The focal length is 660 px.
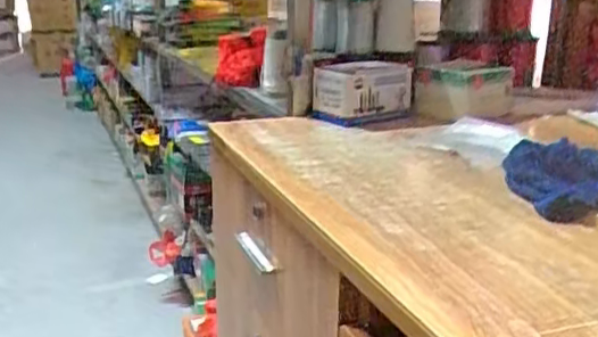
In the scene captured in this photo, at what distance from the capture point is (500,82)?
0.965 m

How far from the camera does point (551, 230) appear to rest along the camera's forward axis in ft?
1.849

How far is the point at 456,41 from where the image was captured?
1.077 m

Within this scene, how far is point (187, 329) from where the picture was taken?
149.9 cm

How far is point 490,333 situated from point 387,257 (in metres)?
0.116

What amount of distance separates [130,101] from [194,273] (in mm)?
1053

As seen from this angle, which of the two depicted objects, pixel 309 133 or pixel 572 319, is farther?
pixel 309 133

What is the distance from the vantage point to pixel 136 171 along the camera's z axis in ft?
8.626

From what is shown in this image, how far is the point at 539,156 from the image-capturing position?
667 millimetres

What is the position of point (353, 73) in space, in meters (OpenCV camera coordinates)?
(0.074, -0.131, 0.913)

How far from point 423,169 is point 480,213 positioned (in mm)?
138

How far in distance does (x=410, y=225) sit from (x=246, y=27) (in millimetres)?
1102

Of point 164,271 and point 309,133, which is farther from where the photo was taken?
point 164,271

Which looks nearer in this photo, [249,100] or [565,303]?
[565,303]

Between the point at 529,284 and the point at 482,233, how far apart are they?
9.5cm

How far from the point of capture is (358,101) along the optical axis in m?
0.931

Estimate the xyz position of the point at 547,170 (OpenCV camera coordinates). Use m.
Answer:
(0.243, 0.002, 0.644)

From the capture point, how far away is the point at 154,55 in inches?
86.13

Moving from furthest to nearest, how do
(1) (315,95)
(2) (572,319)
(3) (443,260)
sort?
(1) (315,95)
(3) (443,260)
(2) (572,319)

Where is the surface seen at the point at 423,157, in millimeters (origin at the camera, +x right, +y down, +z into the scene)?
(145, -12, 769)

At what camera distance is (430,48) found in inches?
41.30

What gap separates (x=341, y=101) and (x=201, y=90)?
1.065 meters

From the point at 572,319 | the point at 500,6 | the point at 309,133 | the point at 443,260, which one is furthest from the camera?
the point at 500,6
